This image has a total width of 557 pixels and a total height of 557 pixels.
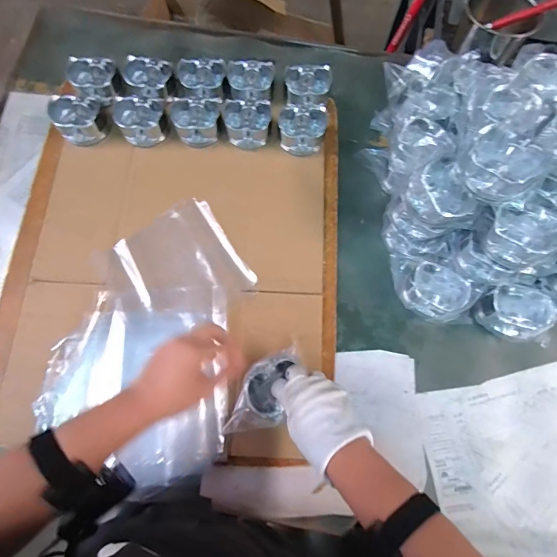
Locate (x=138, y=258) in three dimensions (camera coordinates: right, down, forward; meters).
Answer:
(-0.219, -0.031, 0.552)

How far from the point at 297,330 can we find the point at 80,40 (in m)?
0.667

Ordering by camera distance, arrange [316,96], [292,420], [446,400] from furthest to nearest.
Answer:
[316,96] → [446,400] → [292,420]

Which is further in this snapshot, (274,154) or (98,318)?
(274,154)

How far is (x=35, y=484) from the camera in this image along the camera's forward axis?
0.302 metres

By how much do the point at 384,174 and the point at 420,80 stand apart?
0.493 feet

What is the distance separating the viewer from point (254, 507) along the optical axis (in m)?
0.471

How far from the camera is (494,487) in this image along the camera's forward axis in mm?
478

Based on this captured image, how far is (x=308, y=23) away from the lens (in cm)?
104.3

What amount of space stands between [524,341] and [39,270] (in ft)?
2.464

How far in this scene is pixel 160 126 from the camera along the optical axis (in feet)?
1.935

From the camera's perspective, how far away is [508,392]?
1.691 feet

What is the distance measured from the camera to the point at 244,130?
583 mm

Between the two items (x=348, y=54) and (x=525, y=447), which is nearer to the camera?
(x=525, y=447)

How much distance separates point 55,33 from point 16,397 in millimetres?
689

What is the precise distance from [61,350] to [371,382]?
0.449 m

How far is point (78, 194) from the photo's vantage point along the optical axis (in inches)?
22.86

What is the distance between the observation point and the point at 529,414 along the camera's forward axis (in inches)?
19.90

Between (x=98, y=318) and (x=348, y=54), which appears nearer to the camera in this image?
(x=98, y=318)

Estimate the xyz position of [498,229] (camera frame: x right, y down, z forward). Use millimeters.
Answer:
(277, -62, 446)

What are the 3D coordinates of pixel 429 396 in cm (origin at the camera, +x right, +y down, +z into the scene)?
(21.8, 17.1, 51.2)

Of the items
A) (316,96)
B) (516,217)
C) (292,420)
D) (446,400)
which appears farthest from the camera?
(316,96)

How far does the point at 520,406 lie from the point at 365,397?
0.729ft
